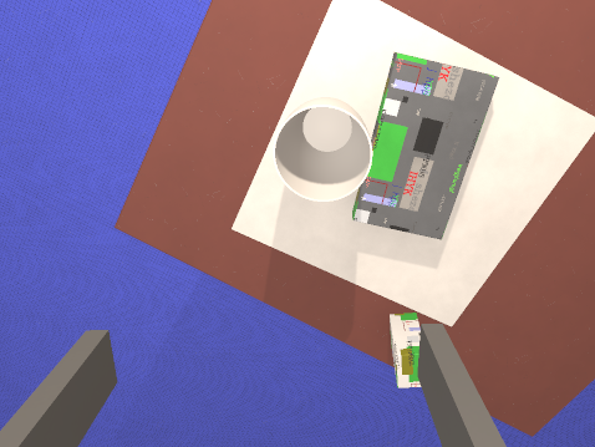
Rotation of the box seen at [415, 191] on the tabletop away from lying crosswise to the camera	79°
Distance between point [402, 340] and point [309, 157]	27.8 cm
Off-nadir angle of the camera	25°
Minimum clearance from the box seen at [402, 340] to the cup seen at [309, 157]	24.6 cm
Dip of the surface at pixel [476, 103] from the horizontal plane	0°
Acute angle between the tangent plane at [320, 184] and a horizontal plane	87°
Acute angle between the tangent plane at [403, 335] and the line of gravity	0°
